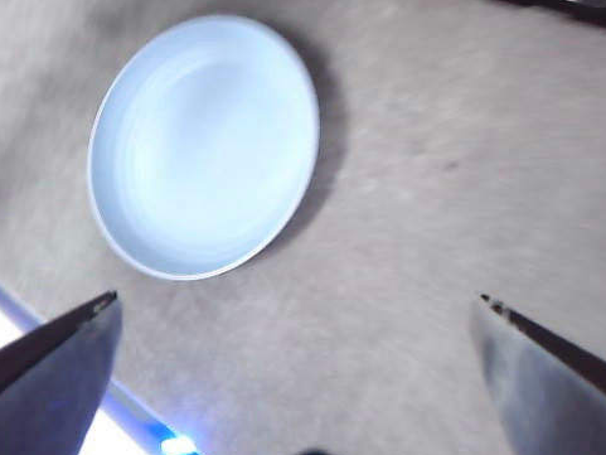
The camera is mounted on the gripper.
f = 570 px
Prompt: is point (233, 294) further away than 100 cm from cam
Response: no

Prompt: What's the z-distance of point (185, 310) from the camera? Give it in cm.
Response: roughly 43.0 cm

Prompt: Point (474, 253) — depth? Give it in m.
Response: roughly 0.349 m

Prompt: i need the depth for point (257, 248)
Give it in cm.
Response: roughly 38.4 cm

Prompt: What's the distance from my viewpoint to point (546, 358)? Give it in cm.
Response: roughly 10.5 cm

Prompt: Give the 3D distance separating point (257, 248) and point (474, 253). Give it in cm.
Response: roughly 14.0 cm

